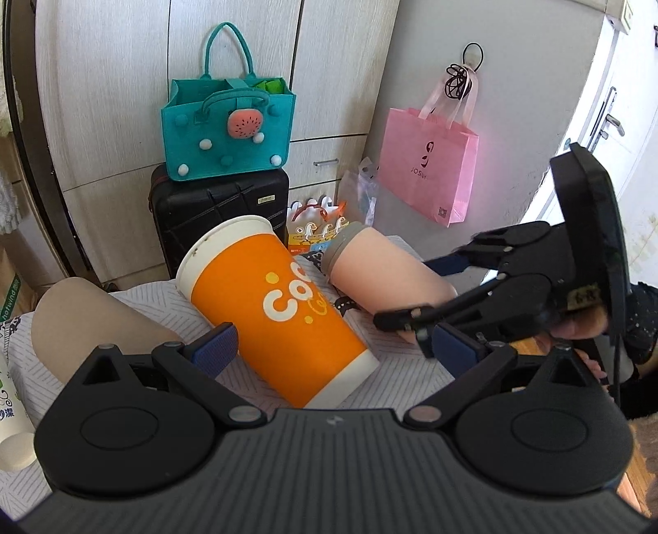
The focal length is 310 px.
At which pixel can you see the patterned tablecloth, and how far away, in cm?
[395, 378], 22.5 cm

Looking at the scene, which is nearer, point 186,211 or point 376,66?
point 186,211

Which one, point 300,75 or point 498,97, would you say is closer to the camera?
point 498,97

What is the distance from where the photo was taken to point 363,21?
73.8 cm

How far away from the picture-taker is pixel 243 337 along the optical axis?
17.7cm

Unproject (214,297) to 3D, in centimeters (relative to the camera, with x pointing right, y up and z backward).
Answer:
(-7.5, -2.7, -18.2)

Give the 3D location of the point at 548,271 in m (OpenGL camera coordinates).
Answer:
(0.132, -0.011, -0.154)

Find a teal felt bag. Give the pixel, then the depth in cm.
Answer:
[226,127], 58.1 cm

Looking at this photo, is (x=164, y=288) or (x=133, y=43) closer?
(x=164, y=288)

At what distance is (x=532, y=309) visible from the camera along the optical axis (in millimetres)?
136

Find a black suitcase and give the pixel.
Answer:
(222, 214)

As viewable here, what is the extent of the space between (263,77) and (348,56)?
0.933ft

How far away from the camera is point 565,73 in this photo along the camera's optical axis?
0.427 metres

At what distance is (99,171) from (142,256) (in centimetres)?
33.5

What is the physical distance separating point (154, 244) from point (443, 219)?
0.879m

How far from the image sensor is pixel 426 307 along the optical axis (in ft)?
0.676

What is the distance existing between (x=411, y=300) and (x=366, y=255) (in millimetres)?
51

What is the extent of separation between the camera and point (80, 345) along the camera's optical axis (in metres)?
0.122

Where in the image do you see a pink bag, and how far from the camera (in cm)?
[428, 169], 78.9 cm

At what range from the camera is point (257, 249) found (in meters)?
0.196

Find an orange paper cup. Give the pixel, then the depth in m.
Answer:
(284, 312), 0.175 m

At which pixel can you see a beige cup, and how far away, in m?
(95, 325), 0.132 m

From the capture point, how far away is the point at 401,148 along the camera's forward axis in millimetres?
846
